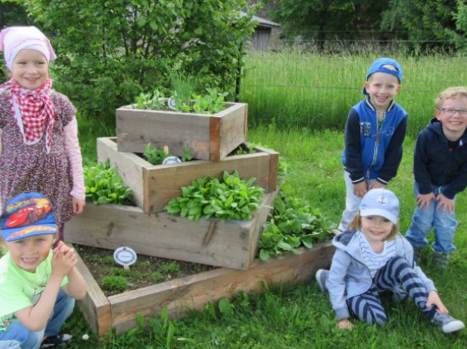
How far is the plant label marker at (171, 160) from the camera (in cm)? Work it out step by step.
Edge pixels: (161, 163), (181, 161)
Real size across the view ≈ 13.6 cm
Size in the image = √((181 − 161)² + (163 − 161)²) = 20 px
Focal length ≈ 460 px
Distance from the camera = focal length × real size / size in the image = 460 × 13.6 / 20 = 312.8 cm
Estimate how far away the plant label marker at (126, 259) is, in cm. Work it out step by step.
Edge pixels: (115, 249), (134, 263)
Real size across the view ≈ 15.1 cm
Size in the image = √((134 − 115)² + (263 − 249)²) = 24 px
Distance from the camera = focal length × real size / size in the image = 460 × 15.1 / 24 = 289.4 cm
